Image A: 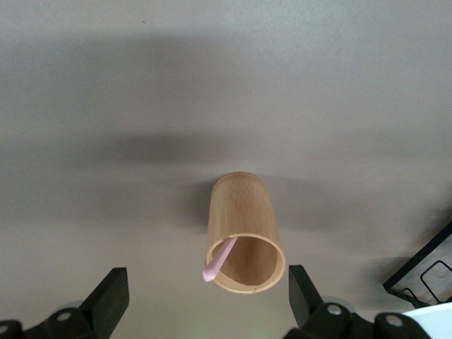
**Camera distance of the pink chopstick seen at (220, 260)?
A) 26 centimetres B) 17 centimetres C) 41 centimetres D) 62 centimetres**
A) 26 centimetres

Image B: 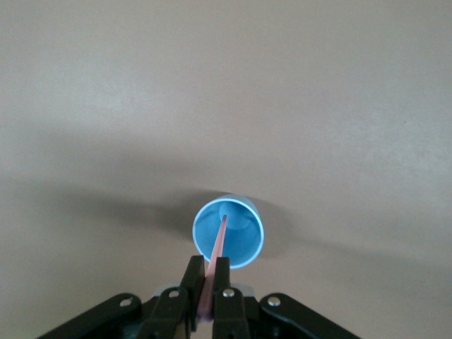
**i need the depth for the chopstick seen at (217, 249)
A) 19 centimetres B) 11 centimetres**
A) 19 centimetres

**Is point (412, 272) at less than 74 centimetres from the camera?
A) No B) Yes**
B) Yes

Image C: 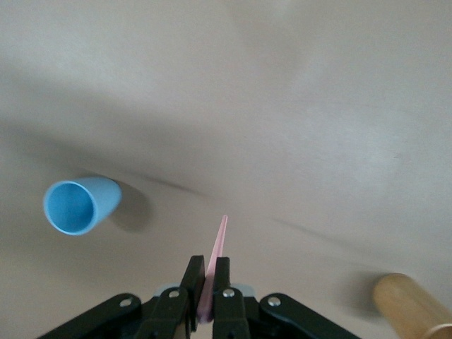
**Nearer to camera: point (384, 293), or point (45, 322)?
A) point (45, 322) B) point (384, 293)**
B) point (384, 293)

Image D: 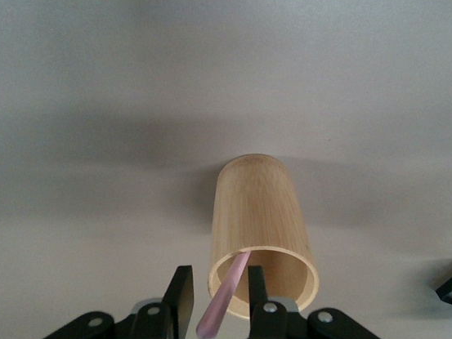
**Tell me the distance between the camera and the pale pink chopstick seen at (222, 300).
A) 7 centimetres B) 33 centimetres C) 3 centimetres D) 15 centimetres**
D) 15 centimetres

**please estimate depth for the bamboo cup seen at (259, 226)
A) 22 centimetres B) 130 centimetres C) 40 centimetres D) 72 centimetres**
A) 22 centimetres

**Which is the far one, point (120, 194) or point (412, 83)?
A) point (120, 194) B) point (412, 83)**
A) point (120, 194)

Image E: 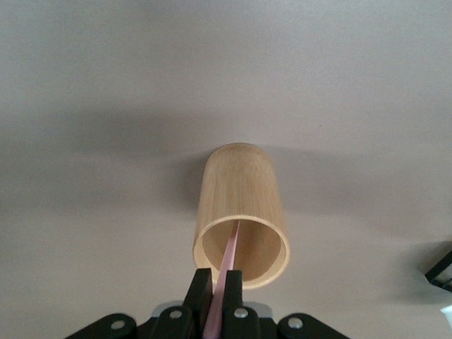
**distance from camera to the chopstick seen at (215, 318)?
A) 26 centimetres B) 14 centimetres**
B) 14 centimetres

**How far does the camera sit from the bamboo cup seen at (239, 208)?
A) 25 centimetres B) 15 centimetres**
A) 25 centimetres

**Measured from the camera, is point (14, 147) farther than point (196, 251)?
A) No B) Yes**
B) Yes

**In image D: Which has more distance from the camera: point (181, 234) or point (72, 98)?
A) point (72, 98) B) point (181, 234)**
B) point (181, 234)

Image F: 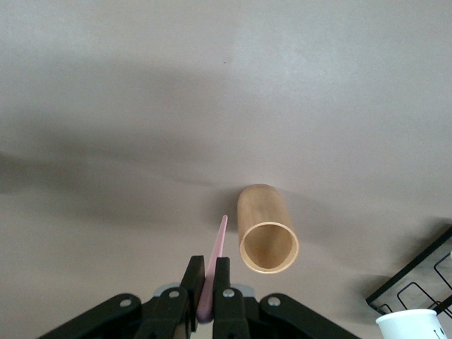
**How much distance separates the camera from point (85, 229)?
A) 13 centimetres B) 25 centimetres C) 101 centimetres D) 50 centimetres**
D) 50 centimetres

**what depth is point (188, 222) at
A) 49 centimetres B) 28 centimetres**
A) 49 centimetres

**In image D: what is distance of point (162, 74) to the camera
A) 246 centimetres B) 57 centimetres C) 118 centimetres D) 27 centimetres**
D) 27 centimetres

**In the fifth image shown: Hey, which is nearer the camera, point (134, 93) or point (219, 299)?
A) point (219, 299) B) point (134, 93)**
A) point (219, 299)

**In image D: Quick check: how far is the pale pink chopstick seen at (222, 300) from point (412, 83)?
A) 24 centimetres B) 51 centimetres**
A) 24 centimetres

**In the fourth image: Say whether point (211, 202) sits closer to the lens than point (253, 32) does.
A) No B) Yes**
A) No

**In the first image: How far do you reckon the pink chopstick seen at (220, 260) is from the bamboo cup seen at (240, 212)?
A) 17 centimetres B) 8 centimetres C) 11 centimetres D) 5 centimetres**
D) 5 centimetres

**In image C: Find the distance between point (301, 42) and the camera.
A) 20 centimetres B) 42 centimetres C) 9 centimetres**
B) 42 centimetres

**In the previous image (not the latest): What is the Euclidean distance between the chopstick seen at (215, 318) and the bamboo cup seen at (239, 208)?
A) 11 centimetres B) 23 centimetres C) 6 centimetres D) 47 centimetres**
A) 11 centimetres

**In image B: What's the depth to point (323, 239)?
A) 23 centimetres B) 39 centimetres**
B) 39 centimetres

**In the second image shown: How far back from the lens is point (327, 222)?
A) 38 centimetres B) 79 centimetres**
A) 38 centimetres

